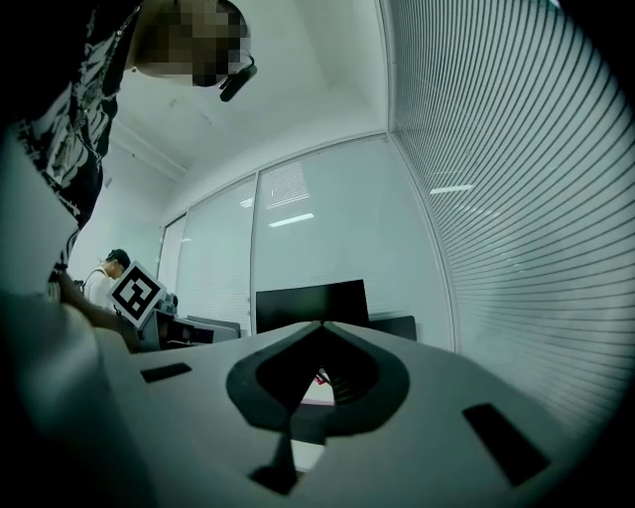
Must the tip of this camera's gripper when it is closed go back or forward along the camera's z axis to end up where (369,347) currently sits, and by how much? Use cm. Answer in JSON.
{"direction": "back", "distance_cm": 3.8}

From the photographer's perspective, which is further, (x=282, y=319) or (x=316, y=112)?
(x=316, y=112)

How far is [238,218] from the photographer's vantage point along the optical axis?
1.315m

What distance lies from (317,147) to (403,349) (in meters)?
1.561

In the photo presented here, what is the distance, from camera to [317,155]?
1.245m

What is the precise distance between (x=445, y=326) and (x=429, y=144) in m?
1.018

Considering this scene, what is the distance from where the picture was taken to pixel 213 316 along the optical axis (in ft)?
3.636

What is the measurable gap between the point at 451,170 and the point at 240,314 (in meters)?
1.596

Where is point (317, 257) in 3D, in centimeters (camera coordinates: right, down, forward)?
(-2.7, 5.8, 96.8)

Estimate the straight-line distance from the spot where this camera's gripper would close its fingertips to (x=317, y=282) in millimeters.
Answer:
833

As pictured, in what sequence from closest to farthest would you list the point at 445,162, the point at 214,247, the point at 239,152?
the point at 445,162 < the point at 214,247 < the point at 239,152

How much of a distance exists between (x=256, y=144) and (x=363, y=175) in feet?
5.094

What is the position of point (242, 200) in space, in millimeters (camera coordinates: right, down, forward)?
(-805, -483, 1372)

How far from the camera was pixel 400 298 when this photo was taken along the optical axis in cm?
76.2

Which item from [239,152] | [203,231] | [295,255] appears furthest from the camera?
[239,152]

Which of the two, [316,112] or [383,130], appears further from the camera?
[316,112]

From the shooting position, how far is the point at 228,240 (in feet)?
4.191

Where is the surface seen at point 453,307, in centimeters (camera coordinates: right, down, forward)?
(72.3, 32.2, 63.1)

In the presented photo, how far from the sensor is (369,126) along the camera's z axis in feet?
3.836

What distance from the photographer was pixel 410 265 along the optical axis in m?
0.791

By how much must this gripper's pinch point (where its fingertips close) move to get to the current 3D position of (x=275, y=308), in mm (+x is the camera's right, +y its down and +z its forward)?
(-249, 273, 660)

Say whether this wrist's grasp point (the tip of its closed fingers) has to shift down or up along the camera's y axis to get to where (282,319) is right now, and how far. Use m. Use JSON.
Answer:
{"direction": "down", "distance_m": 0.325}

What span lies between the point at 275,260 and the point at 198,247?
1135 mm

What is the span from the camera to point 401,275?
31.25 inches

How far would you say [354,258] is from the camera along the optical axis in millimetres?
899

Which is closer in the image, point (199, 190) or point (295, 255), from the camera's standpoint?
point (295, 255)

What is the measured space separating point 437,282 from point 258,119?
3.119m
